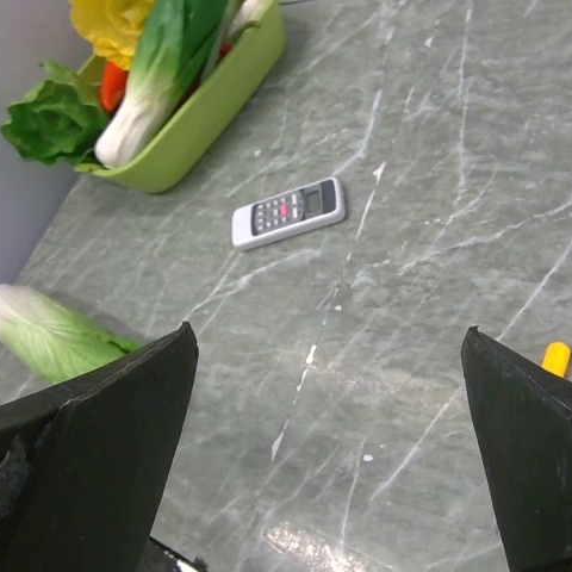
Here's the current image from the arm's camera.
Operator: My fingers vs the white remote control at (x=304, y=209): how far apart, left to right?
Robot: Left: 3.9 centimetres.
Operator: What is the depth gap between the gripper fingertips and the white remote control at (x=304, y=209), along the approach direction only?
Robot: 30.4 centimetres.
